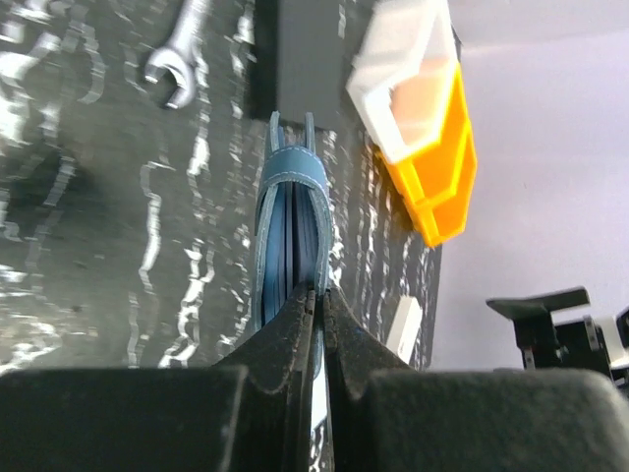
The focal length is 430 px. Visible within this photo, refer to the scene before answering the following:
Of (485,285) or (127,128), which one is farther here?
(485,285)

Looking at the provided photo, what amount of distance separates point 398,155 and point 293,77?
8.76 inches

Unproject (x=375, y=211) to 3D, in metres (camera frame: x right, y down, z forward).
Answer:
(0.085, -0.033, 0.584)

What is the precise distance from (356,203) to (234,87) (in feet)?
0.794

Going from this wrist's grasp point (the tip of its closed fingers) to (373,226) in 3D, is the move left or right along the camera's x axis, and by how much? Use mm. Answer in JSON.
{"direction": "right", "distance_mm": 81}

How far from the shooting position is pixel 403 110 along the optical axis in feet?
1.856

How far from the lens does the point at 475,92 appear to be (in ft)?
3.027

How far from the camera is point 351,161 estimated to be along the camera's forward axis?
50.6 cm

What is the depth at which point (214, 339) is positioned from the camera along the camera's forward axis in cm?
33.3

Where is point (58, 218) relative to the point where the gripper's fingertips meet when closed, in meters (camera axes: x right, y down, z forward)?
(-0.135, -0.028, 0.074)

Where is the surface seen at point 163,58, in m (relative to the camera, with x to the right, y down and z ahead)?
(-0.093, -0.109, 0.263)

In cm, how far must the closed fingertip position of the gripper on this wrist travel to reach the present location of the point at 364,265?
42.2

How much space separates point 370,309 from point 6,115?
0.484 meters

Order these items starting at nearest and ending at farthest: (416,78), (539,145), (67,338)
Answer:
(67,338)
(416,78)
(539,145)

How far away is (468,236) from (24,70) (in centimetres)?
86.8

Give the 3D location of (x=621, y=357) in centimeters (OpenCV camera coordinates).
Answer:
(36.7, 14.5, 49.1)

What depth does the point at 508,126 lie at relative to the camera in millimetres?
884

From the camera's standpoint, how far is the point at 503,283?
88.5 centimetres

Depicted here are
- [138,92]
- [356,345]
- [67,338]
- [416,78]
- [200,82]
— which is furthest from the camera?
[416,78]

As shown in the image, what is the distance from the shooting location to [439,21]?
0.522 meters

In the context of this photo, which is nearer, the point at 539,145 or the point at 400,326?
the point at 400,326

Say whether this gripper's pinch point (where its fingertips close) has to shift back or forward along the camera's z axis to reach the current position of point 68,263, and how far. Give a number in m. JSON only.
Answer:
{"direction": "forward", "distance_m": 0.080}

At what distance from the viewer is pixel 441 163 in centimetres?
64.0

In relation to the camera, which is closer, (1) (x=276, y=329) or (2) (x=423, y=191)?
(1) (x=276, y=329)

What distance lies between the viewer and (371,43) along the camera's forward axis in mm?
492

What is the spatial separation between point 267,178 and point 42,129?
0.446ft

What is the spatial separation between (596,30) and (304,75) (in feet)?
2.442
